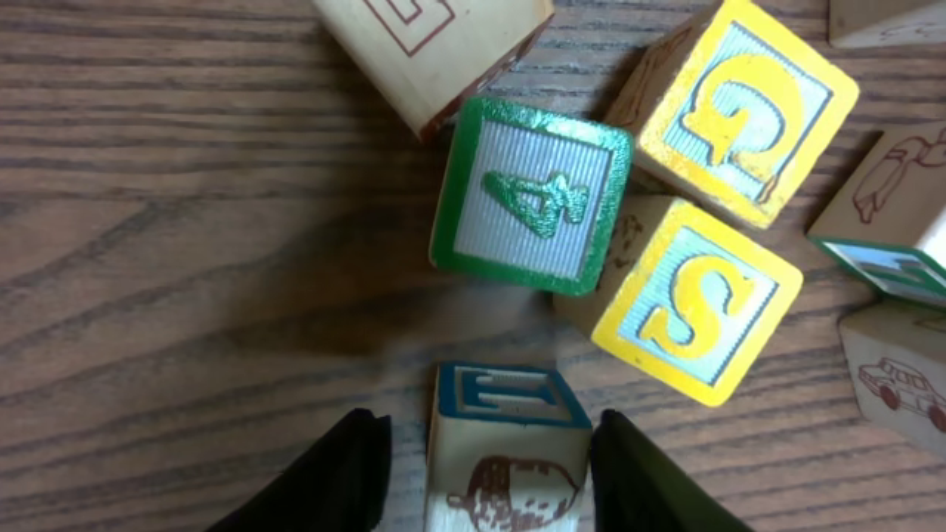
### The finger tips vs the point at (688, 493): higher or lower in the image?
Higher.

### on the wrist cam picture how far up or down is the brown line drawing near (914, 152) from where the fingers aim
4.9 cm up.

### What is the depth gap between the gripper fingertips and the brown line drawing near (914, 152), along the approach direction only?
3.1 cm.

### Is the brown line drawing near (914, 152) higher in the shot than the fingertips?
Yes.

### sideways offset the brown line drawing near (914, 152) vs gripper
9.5 cm to the right.

